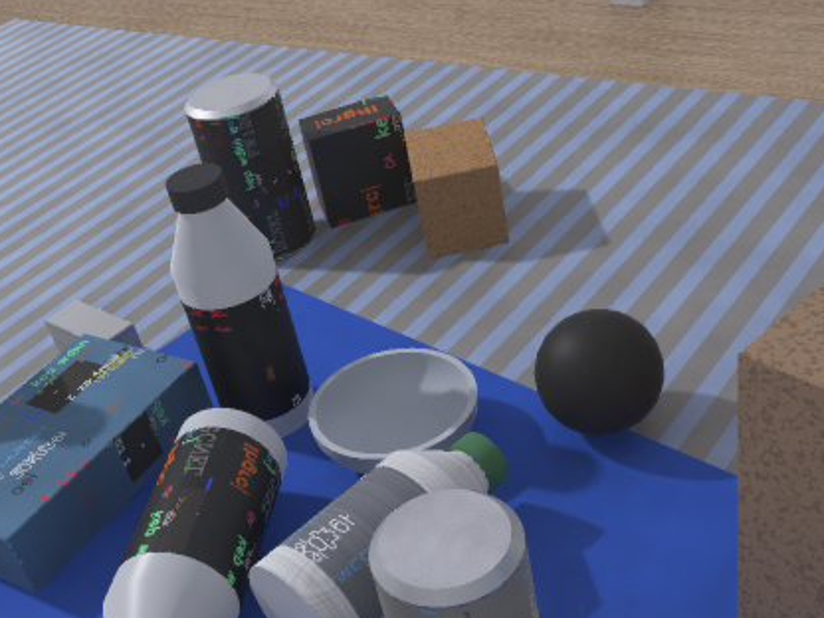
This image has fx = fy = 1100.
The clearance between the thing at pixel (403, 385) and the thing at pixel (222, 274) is 18 mm.
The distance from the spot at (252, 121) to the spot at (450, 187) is 139 mm.
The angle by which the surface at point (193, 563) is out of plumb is 56 deg.
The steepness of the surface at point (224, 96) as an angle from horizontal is 0 deg.
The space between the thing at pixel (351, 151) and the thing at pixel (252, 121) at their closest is 11 mm.
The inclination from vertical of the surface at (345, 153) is 0 deg.
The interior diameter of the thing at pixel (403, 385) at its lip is 85 mm.
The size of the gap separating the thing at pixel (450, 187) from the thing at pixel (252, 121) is 78 mm.
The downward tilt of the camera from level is 34 deg.
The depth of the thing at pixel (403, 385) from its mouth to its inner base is 27 mm.
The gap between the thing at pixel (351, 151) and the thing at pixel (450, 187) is 7 mm.
